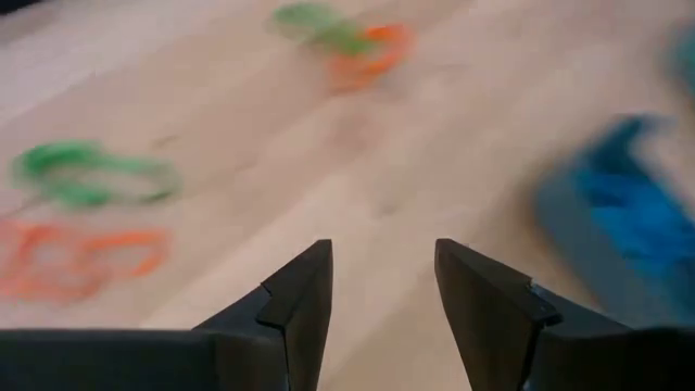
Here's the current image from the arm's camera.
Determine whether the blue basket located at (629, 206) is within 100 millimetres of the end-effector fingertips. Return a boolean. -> false
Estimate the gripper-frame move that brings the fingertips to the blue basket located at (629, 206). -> 192 millimetres to the right, 36 millimetres down and 140 millimetres forward
